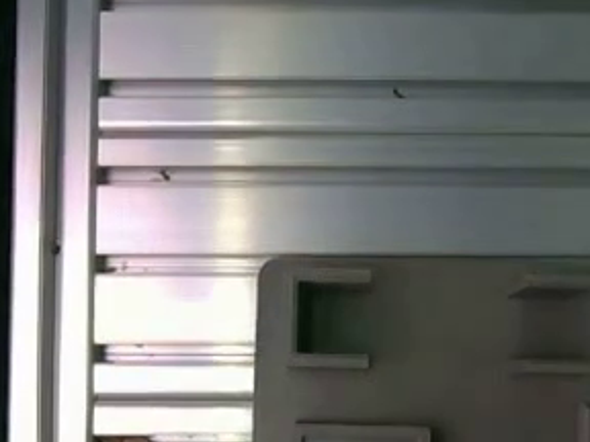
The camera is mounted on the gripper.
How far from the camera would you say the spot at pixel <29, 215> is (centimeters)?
Roughly 36.9 cm from the viewpoint.
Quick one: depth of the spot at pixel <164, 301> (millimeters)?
Its depth is about 361 mm.
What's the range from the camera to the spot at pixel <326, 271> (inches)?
Its depth is about 12.5 in.
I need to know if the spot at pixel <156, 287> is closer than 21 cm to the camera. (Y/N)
N
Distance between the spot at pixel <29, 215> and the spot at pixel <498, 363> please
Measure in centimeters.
Looks like 21.6 cm.
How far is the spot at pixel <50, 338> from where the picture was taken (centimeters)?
Somewhere near 36.3 cm.
